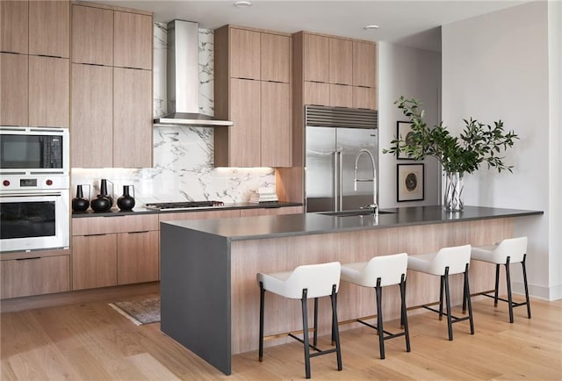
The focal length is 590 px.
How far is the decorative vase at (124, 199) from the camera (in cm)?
592.2
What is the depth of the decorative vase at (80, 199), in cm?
572.3
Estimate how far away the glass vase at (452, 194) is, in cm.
547.7
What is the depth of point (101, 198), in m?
5.76
